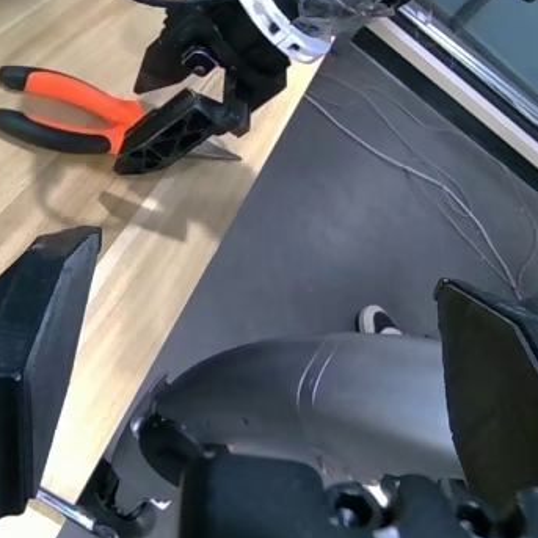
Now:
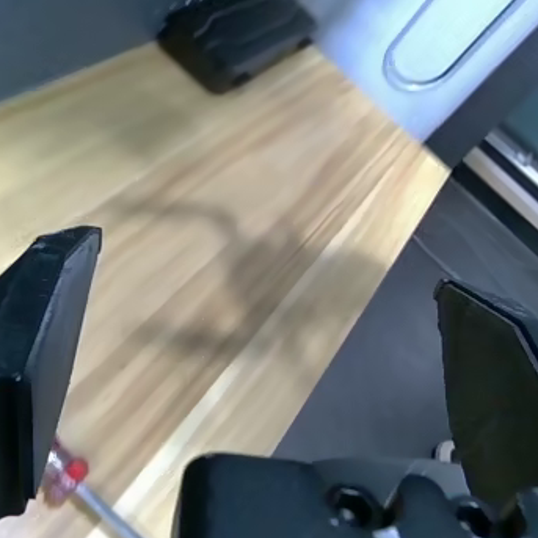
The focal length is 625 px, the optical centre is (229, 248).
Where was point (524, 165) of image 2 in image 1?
[425, 24]
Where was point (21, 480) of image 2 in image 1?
on the gripper
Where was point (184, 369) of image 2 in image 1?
hidden
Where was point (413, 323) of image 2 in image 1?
[327, 197]
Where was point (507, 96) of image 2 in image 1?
out of view
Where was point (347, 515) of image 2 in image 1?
on the gripper
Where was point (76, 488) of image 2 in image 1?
out of view
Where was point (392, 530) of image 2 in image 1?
on the gripper
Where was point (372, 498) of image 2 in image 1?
on the gripper
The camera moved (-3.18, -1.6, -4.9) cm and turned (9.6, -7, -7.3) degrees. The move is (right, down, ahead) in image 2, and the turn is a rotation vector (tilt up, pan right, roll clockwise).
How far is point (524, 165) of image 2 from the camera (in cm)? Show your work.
Same point in image 1: (425, 24)
Lens distortion: small
Corrected for the turn = (425, 24) rotated by (-9.6, 7, 7.3) degrees = (523, 160)
Parallax in y = 160 − 165 = -5 px, too small to triangulate
Depth by eye ≈ 205.7 cm
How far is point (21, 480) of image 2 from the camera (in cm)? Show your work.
Same point in image 1: it moves with the camera, so can't triangulate
Depth by eye ≈ 8.7 cm
